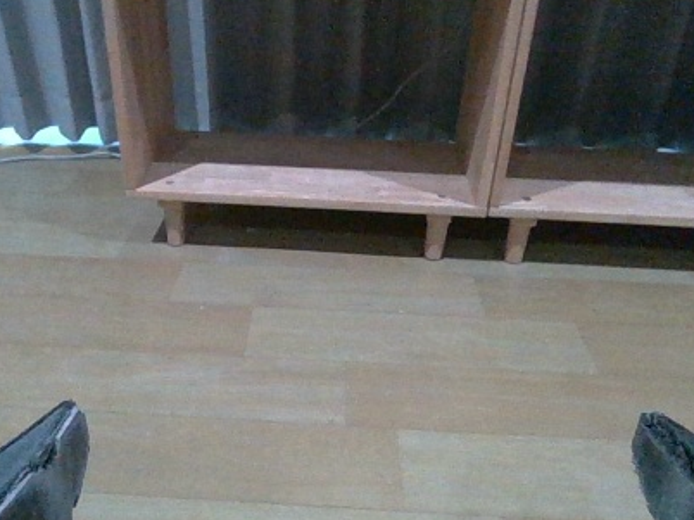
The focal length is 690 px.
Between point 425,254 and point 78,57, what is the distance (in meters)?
0.853

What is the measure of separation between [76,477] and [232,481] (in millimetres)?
726

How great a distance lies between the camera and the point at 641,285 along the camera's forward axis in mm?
1234

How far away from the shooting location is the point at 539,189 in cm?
126.3

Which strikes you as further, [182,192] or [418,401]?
[182,192]

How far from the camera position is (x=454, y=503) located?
2.541 ft

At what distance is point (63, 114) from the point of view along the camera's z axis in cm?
150.1

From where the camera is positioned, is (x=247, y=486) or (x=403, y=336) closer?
(x=247, y=486)

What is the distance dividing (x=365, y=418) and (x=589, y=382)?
0.333 meters

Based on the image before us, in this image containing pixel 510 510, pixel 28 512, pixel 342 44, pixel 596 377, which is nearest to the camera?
pixel 28 512

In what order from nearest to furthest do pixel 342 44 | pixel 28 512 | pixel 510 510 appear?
pixel 28 512 → pixel 510 510 → pixel 342 44

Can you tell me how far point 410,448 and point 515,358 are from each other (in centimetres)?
25.6

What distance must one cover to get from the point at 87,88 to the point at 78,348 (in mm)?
764

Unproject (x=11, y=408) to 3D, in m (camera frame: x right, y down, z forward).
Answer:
(-0.431, 0.190, 0.846)

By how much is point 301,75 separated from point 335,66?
0.231 ft

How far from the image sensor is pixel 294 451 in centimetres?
82.4

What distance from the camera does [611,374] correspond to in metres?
1.003

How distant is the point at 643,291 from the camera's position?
1.217m

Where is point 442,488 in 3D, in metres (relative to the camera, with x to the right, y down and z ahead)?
(0.110, 0.263, 0.793)

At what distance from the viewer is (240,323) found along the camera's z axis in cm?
104.2

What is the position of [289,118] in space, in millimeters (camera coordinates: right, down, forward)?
(-120, -289, 1420)

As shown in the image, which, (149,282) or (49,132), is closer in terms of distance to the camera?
(149,282)

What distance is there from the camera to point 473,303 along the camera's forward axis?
1.141 m
